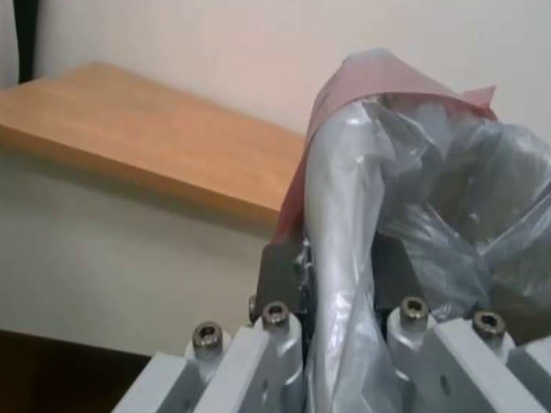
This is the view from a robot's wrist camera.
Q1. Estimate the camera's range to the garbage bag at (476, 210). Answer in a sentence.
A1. It's 162 mm away.

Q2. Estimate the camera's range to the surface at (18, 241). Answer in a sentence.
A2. It's 348 mm away.

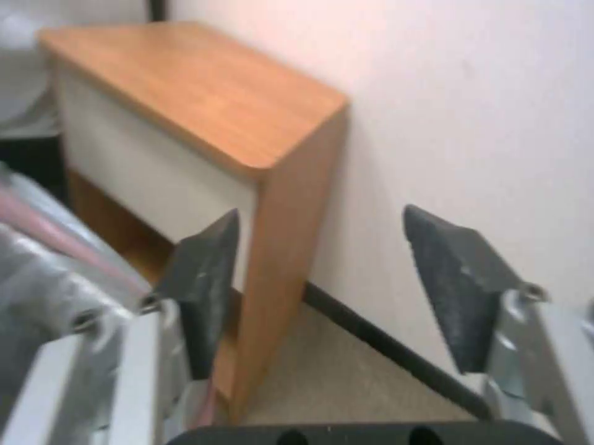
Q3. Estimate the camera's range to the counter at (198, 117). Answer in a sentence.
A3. It's 389 mm away.

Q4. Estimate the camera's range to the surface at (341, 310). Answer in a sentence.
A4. It's 798 mm away.

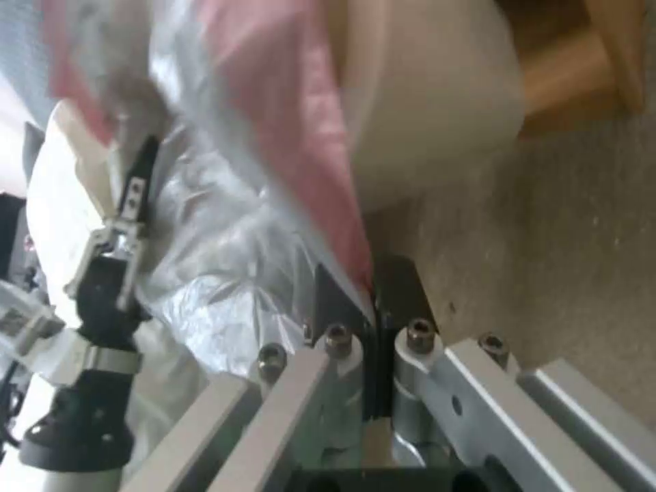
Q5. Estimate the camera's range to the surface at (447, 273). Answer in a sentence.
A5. It's 641 mm away.

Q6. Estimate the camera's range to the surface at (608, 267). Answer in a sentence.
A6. It's 444 mm away.

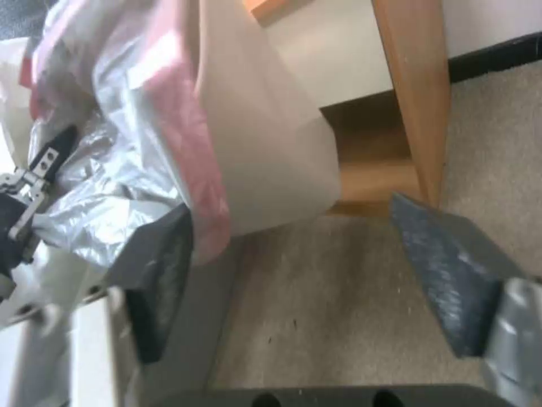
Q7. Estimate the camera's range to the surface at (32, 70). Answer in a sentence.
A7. It's 248 mm away.

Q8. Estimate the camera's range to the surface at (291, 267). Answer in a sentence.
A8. It's 722 mm away.

